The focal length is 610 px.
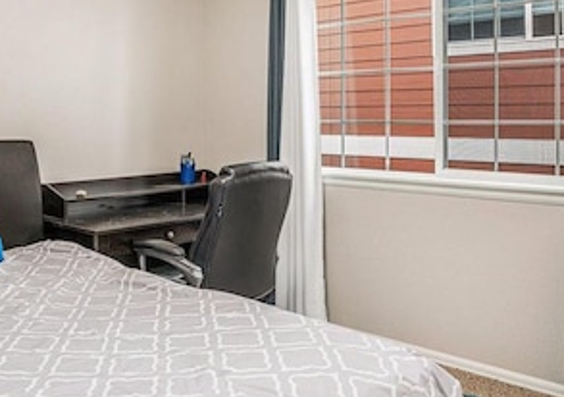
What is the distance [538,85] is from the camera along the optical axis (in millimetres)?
3181

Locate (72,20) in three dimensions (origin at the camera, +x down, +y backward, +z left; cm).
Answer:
(-104, -333, 123)

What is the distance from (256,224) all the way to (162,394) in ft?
4.24

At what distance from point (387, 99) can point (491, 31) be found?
663 mm

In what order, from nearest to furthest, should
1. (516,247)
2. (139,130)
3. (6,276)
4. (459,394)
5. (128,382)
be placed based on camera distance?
(128,382) < (459,394) < (6,276) < (516,247) < (139,130)

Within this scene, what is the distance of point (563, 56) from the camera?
309cm

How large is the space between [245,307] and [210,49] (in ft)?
8.59

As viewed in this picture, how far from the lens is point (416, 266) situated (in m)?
3.47

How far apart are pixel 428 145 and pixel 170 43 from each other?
5.84 ft

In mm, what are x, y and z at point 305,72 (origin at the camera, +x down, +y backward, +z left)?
(-755, -3596, -126)

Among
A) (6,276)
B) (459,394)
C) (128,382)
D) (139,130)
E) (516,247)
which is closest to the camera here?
(128,382)

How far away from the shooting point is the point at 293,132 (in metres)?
3.64

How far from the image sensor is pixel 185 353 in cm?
158

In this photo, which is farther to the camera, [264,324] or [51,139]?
[51,139]

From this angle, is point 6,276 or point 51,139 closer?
point 6,276

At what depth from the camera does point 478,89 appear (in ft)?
10.9

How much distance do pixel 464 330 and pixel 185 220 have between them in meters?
1.55

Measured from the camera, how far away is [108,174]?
3650 mm

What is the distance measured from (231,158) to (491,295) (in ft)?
5.87

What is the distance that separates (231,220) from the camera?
245 centimetres

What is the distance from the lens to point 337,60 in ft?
12.5

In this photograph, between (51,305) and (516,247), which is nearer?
(51,305)

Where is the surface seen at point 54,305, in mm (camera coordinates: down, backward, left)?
(349, -1952, 749)
